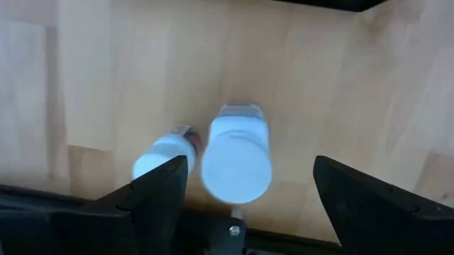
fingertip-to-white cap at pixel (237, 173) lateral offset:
Left 0.6 cm.
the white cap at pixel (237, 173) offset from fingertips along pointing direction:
1.3 cm.
